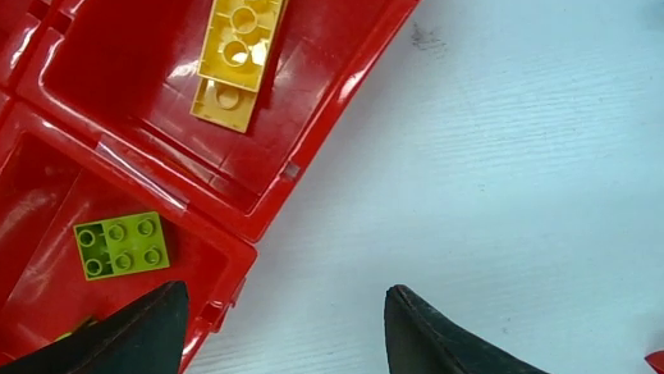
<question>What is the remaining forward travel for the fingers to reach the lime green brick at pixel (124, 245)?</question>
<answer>3.4 in.</answer>
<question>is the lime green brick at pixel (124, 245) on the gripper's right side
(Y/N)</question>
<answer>N.</answer>
